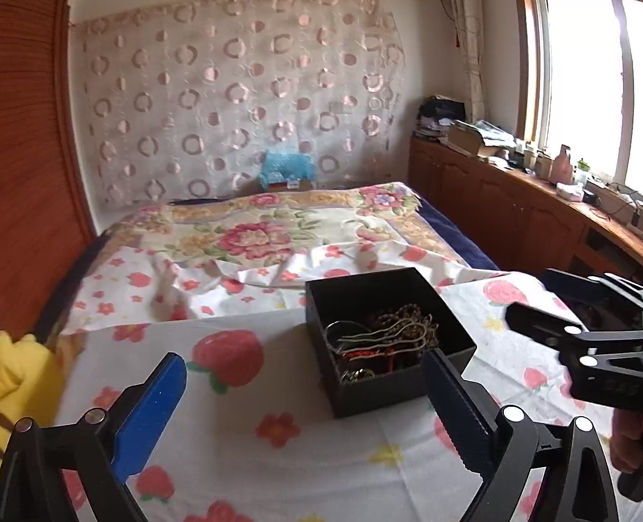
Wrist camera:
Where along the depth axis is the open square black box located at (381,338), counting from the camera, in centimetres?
27.5 centimetres
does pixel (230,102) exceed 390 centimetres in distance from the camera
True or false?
false
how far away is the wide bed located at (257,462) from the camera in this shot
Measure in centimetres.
18.7 centimetres
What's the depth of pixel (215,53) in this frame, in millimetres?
1450 millimetres
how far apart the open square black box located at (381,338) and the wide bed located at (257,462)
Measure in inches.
6.4 inches
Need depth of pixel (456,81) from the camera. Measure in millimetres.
1785 millimetres
